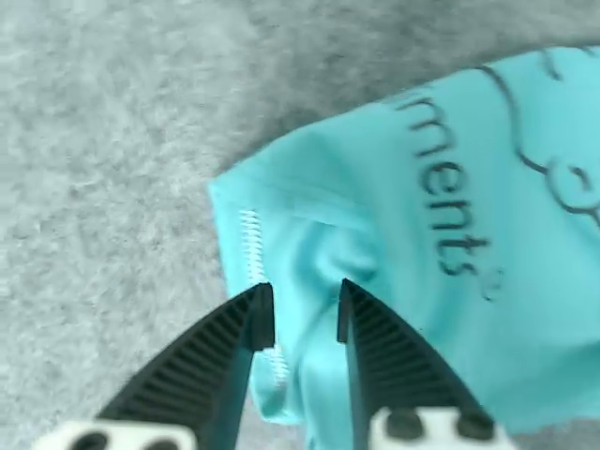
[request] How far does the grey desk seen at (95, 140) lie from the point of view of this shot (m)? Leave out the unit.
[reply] 0.166
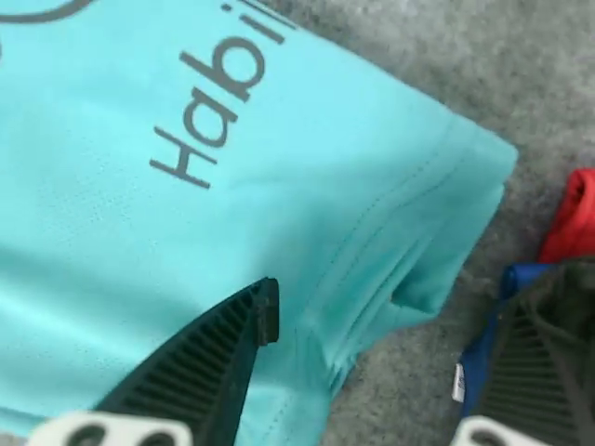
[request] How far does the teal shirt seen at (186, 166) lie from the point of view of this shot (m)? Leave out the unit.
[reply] 0.128
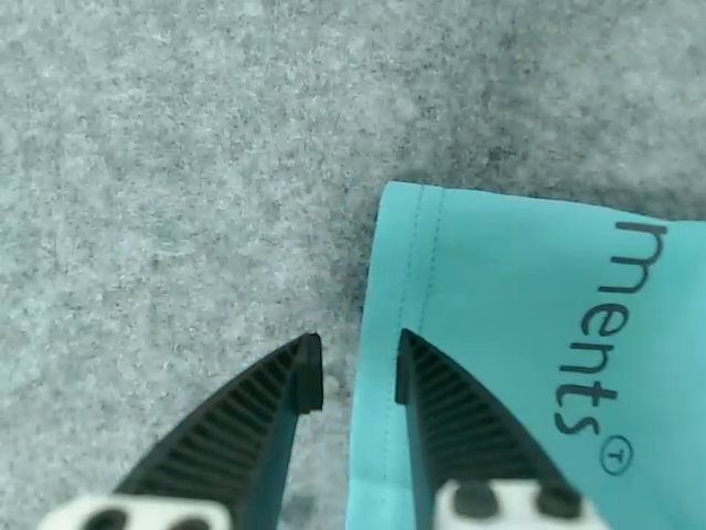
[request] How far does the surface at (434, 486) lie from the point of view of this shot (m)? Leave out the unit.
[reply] 0.081
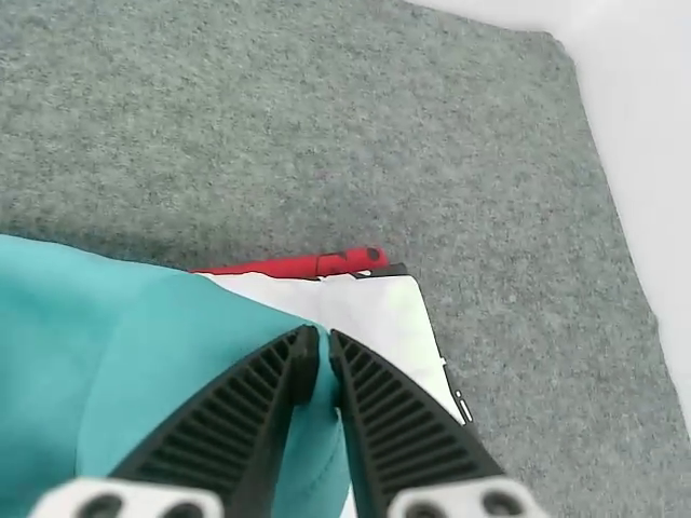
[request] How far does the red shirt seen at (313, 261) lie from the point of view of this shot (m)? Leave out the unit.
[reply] 0.304
